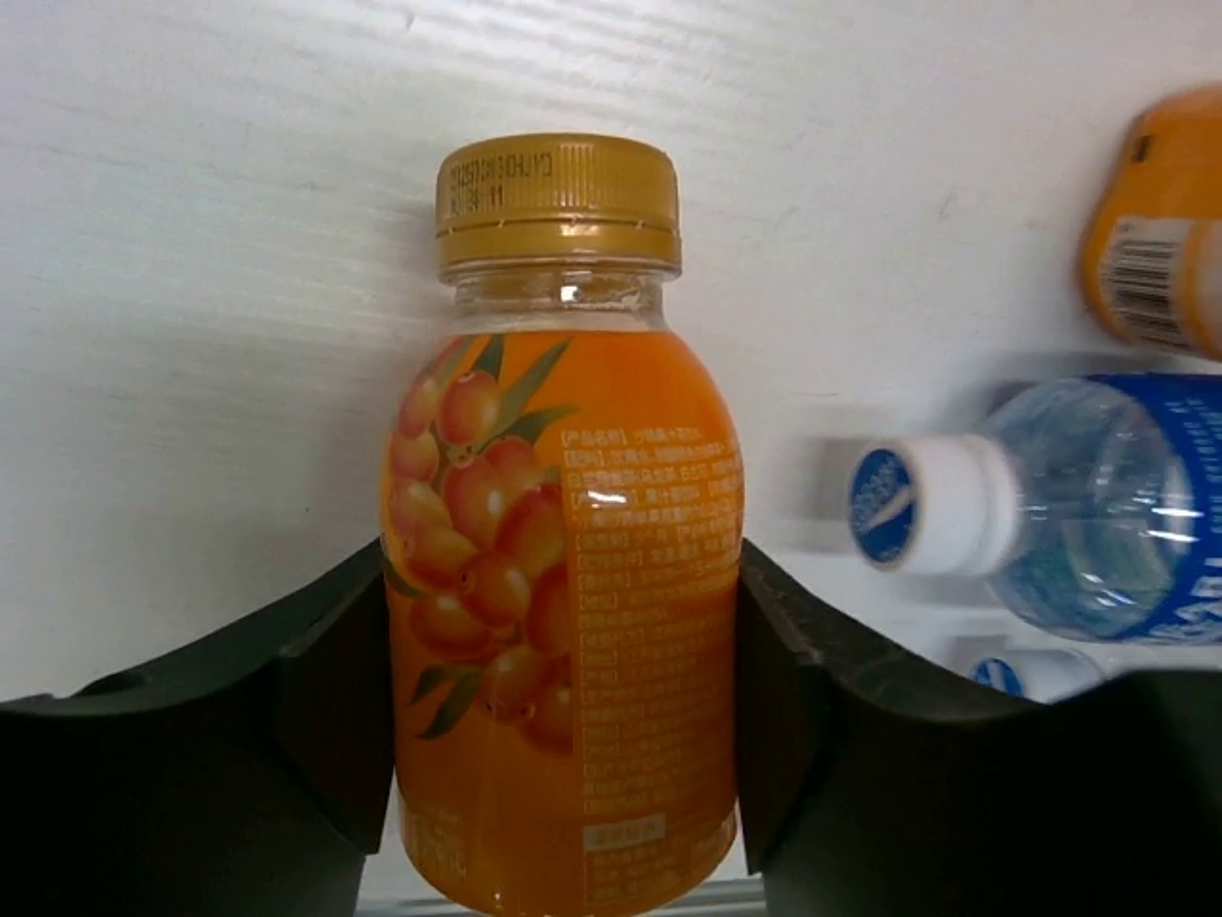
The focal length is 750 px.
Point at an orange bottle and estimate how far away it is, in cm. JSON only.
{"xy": [1152, 253], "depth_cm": 16.4}
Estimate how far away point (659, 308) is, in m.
0.119
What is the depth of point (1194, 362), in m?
0.201
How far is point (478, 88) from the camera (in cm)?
13.9
